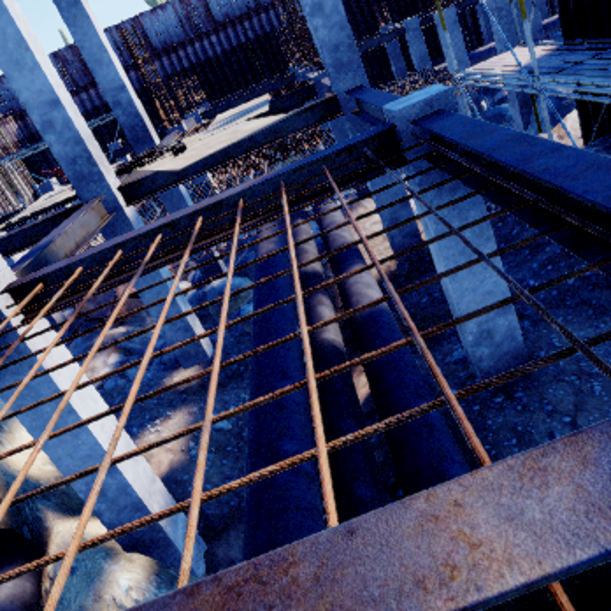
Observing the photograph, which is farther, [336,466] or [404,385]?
[404,385]

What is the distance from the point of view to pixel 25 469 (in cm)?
261

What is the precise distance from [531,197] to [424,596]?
2.38 metres

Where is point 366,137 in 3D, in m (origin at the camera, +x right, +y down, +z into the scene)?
(0.63, -1.67, 5.58)

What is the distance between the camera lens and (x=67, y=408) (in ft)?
21.2

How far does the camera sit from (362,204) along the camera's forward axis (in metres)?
15.3

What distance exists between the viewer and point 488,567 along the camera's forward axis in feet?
3.72

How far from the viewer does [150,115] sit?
33.2 metres

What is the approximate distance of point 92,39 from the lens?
13912 mm

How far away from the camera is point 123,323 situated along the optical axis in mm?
17274

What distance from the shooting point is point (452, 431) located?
6.29 metres

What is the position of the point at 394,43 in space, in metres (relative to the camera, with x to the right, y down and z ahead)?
(4.56, -13.19, 28.02)

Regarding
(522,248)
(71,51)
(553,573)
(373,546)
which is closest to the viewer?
(553,573)

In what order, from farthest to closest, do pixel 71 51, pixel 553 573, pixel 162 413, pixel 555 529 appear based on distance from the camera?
1. pixel 71 51
2. pixel 162 413
3. pixel 555 529
4. pixel 553 573

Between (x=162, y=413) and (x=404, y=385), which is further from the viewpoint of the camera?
(x=162, y=413)

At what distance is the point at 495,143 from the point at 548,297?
513cm

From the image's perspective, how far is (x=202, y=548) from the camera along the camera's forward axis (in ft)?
26.4

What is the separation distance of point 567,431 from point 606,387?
0.79 metres

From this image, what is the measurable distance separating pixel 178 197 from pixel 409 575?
15210mm

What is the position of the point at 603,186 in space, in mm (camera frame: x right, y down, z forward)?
(1352, -535, 2451)

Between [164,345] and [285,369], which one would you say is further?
[164,345]

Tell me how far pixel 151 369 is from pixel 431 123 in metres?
9.88

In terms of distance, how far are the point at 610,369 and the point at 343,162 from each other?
4550mm
